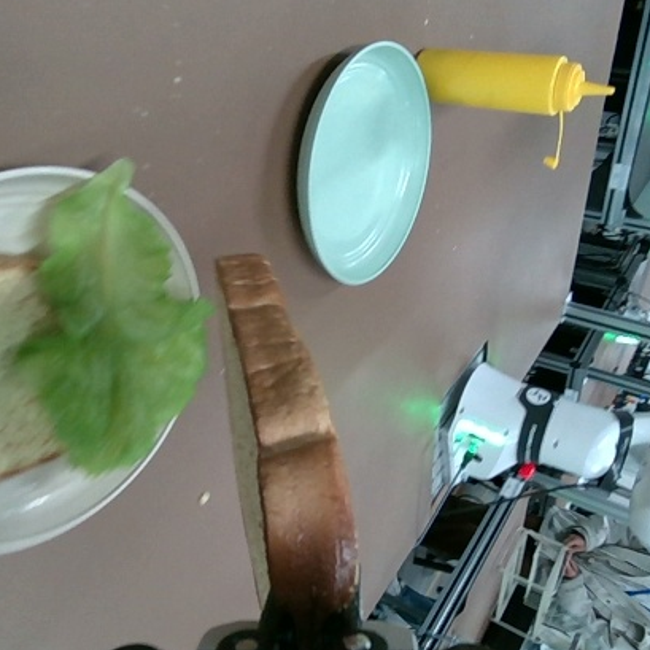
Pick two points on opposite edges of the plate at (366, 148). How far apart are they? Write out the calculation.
True size ≈ 19.4 cm
Opposite edges: (340, 280), (387, 42)
Apparent size = √((387 - 340)² + (280 - 42)²) = 243 px
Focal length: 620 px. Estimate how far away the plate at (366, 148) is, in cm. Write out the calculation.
Distance from the camera = focal length × true size / apparent size = 620 × 19.4 / 243 = 49.5 cm
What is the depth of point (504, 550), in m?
1.943
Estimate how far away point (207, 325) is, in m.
0.440
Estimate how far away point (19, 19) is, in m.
0.275
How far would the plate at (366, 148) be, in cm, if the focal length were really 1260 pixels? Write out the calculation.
Distance from the camera = focal length × true size / apparent size = 1260 × 19.4 / 243 = 100.6 cm
